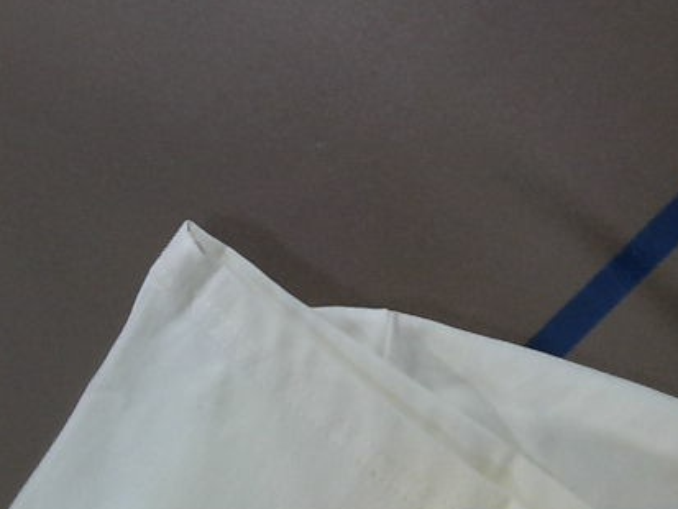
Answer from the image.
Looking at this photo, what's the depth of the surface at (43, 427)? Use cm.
Looks like 24.5 centimeters.

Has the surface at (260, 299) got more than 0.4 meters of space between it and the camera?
no

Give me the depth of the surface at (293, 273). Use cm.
Its depth is about 23.2 centimeters.

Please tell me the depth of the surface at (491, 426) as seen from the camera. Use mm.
217 millimeters.

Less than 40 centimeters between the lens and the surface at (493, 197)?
yes

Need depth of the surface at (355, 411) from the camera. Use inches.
Close to 8.8 inches.

